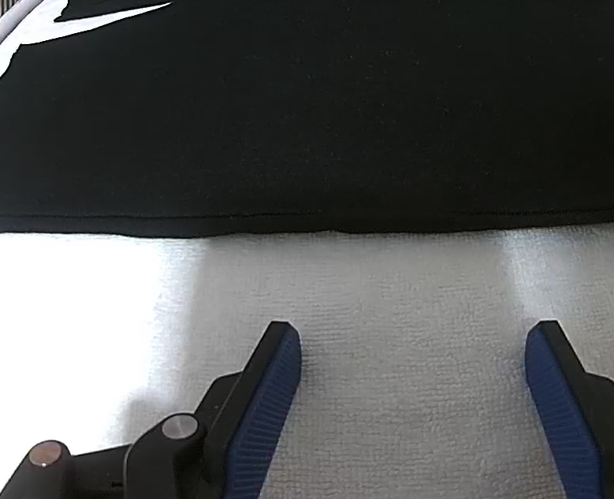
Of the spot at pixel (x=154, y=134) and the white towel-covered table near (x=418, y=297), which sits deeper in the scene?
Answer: the spot at pixel (x=154, y=134)
